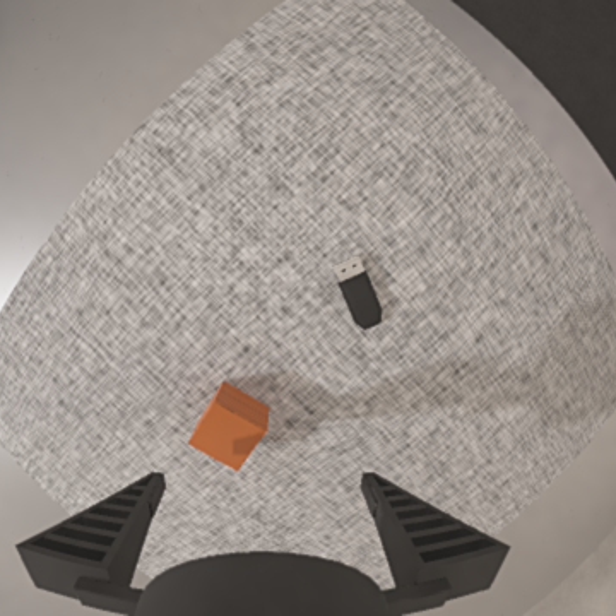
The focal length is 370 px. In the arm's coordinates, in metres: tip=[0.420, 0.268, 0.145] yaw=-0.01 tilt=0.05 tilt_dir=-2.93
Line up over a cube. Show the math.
Cube: pixel (230, 426)
Going straight down, the gripper lands at: (267, 429)
Offset right in the picture ≈ -0.017 m
Offset up in the picture ≈ 0.016 m
Picture right, in the arm's axes = (cos(yaw), sin(yaw)) = (cos(-0.01), sin(-0.01)) = (1.000, -0.010)
Picture up, in the arm's axes = (-sin(yaw), cos(yaw)) = (0.010, 1.000)
Move = offset right × picture right + offset up × picture up = -0.017 × (1.000, -0.010) + 0.016 × (0.010, 1.000) = (-0.017, 0.016) m
Goal = tip + move = (0.420, 0.268) + (-0.017, 0.016) = (0.403, 0.284) m
Length of the move = √((-0.017)² + 0.016²) = 0.023 m
Already lined up (within 0.02 m)? 0.023 ≥ 0.02, so no
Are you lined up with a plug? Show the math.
Plug: pixel (358, 293)
Going straight down, the gripper lands at: (267, 429)
Offset right in the picture ≈ 0.045 m
Offset up in the picture ≈ 0.079 m
Picture right, in the arm's axes = (cos(yaw), sin(yaw)) = (cos(-0.01), sin(-0.01)) = (1.000, -0.010)
Picture up, in the arm's axes = (-sin(yaw), cos(yaw)) = (0.010, 1.000)
Move = offset right × picture right + offset up × picture up = 0.045 × (1.000, -0.010) + 0.079 × (0.010, 1.000) = (0.046, 0.079) m
Goal = tip + move = (0.420, 0.268) + (0.046, 0.079) = (0.466, 0.347) m
Length of the move = √(0.046² + 0.079²) = 0.091 m
Lined up (within 0.02 m)? 0.091 ≥ 0.02, so no
